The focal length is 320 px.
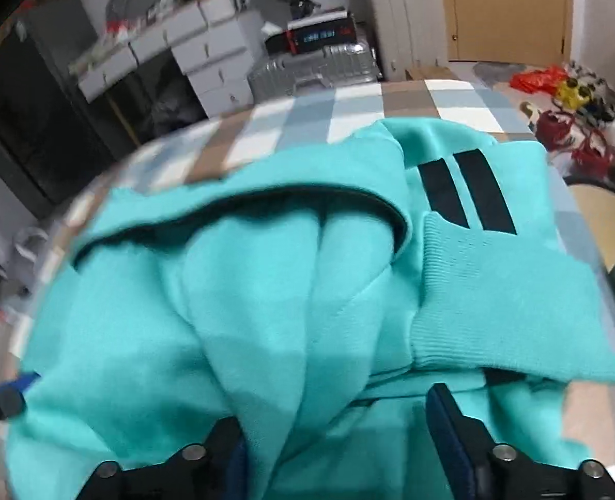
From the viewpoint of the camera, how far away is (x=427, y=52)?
1015 millimetres

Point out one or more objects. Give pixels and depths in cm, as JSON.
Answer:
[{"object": "teal hoodie", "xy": [260, 319], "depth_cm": 13.0}, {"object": "table", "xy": [291, 123], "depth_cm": 37.6}]

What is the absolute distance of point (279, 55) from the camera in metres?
1.006

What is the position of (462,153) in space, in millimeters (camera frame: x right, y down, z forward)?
(101, -69, 190)

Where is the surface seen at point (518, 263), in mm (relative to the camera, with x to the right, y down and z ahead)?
(108, 4, 139)

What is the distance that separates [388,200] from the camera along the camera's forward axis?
15.2 cm

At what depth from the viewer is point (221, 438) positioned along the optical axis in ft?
0.278

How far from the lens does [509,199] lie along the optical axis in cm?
16.3

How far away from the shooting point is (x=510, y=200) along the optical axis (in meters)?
0.162

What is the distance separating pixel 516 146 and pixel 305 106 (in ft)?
0.961

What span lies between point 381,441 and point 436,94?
1.290ft

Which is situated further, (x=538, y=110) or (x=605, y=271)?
(x=538, y=110)

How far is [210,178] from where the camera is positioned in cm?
34.5

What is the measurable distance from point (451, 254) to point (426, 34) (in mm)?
1214

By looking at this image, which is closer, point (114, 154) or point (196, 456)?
point (196, 456)

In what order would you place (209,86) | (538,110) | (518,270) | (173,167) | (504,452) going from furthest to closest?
1. (209,86)
2. (538,110)
3. (173,167)
4. (518,270)
5. (504,452)

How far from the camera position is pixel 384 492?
10.6 cm

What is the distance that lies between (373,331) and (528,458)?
83 millimetres
